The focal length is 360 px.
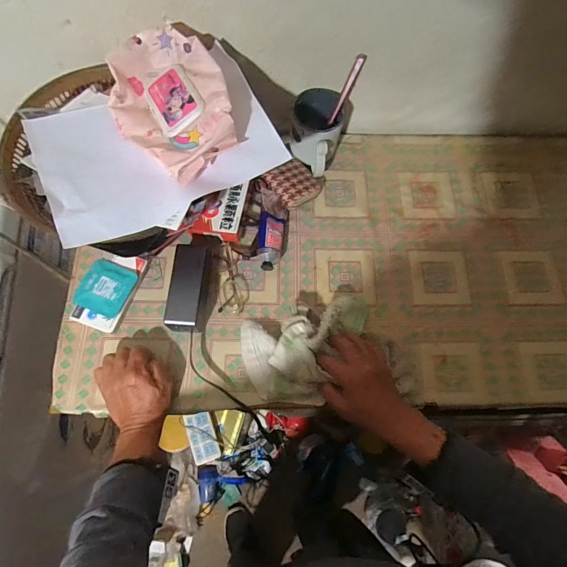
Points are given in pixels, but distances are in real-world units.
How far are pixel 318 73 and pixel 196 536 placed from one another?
1.402 m

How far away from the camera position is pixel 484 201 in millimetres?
657

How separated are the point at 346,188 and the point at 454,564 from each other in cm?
88.0

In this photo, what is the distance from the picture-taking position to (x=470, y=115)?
0.660 meters

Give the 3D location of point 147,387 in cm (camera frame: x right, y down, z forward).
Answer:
(-18.5, 14.1, 48.4)

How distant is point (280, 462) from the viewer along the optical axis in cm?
128.8

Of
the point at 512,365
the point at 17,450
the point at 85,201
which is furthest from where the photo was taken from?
the point at 17,450

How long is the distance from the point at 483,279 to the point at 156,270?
1.815 ft

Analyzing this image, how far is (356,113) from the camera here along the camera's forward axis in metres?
0.644

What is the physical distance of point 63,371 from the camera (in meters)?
0.536

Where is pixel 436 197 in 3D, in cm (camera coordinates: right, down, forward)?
(28.1, -15.7, 66.1)

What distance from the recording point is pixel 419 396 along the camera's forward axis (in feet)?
1.772

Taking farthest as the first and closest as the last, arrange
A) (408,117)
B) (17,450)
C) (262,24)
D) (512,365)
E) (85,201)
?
(17,450), (408,117), (512,365), (262,24), (85,201)

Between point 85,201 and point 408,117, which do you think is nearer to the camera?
point 85,201

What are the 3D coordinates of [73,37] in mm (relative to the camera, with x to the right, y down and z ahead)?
(-287, -336, 495)

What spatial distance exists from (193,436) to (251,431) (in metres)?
0.323

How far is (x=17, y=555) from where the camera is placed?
101.9cm

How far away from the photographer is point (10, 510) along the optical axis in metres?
1.014

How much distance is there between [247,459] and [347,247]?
98.7cm

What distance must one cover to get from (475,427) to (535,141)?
0.675 m

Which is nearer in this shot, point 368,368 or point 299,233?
point 368,368

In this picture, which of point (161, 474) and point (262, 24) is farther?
point (262, 24)

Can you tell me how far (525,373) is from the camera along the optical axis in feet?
1.871
